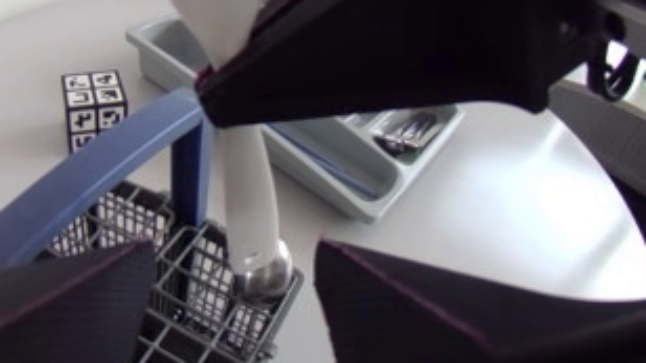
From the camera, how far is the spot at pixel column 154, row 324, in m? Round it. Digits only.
0.21
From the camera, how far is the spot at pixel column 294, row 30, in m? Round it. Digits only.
0.10
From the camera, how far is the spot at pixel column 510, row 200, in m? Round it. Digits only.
0.56
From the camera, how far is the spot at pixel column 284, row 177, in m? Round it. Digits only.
0.48
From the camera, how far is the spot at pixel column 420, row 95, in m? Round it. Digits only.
0.11
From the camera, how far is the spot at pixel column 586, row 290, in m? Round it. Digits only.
0.48
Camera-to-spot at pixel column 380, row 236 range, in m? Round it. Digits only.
0.46
